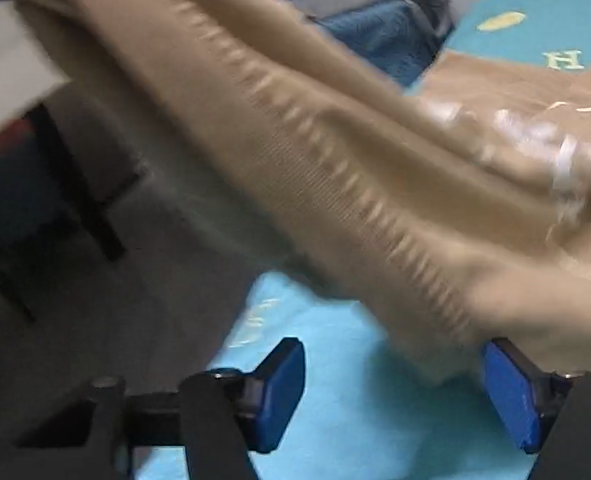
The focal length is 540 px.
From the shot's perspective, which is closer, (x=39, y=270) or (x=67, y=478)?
(x=67, y=478)

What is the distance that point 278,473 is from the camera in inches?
10.15

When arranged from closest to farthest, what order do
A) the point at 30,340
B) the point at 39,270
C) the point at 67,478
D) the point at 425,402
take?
the point at 67,478 < the point at 425,402 < the point at 30,340 < the point at 39,270

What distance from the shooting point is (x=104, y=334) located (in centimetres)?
122.7

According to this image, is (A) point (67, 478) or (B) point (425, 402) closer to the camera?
(A) point (67, 478)

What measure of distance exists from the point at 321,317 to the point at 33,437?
0.905ft

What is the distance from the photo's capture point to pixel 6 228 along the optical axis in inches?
52.58

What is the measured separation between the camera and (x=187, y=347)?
1.06 m

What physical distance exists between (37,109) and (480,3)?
1102 mm

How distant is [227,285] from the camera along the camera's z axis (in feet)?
3.84

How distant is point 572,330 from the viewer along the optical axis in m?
0.16

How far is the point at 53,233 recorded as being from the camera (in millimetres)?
1572

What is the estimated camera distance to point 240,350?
0.35m

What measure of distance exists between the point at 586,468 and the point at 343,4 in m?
1.04

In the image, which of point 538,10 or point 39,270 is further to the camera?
point 39,270

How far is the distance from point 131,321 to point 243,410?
46.96 inches

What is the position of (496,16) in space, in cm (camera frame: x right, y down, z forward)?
(28.5, -32.9, 70.1)

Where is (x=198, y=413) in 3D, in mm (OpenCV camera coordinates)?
(-17, 28, 86)

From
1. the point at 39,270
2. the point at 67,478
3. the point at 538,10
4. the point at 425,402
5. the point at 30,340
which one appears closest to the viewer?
the point at 67,478

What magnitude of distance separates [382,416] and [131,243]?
1391mm

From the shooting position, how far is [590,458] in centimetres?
6.2

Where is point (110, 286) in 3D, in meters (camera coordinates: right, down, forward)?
(-0.500, 0.125, 1.387)

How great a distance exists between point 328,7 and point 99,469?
1059 millimetres
